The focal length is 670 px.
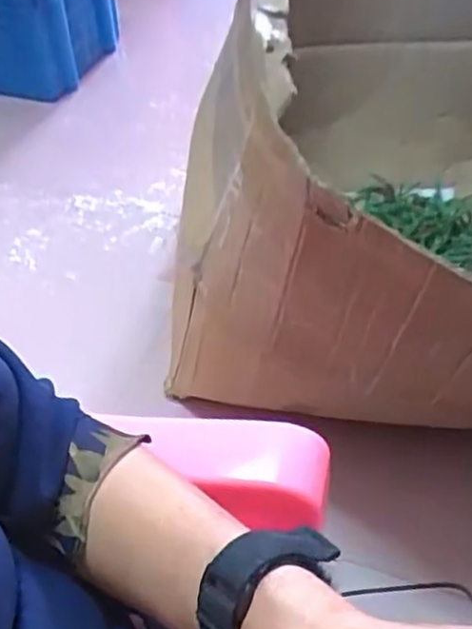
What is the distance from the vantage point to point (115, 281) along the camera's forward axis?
4.081ft

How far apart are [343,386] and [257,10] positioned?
18.19 inches

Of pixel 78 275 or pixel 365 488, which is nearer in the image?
pixel 365 488

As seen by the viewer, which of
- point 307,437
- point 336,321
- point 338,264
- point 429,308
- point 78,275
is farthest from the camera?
point 78,275

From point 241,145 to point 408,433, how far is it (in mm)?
565

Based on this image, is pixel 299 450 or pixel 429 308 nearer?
pixel 299 450

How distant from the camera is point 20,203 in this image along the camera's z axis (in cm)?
135.5

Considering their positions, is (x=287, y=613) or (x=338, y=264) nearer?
(x=287, y=613)

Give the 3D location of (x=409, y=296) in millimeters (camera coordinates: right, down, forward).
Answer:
(161, -15, 633)

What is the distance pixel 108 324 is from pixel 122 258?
126mm

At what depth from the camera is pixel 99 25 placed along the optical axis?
1675 mm

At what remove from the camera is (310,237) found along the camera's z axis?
2.112 feet

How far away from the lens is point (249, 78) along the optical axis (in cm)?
79.1

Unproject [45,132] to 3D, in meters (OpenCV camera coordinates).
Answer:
(-0.438, -0.409, 1.602)

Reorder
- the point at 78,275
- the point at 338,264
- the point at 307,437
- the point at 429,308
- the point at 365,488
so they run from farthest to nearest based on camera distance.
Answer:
the point at 78,275
the point at 365,488
the point at 338,264
the point at 429,308
the point at 307,437

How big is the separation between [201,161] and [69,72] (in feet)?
2.881

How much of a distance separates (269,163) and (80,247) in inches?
28.02

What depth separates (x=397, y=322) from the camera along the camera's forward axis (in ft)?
2.196

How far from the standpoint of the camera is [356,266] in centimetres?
63.4

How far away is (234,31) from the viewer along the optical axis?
89.1cm

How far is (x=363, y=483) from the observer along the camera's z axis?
1089mm

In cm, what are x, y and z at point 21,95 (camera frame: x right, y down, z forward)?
(-50.3, -50.3, 164.6)

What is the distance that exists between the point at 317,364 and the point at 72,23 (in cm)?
117.5
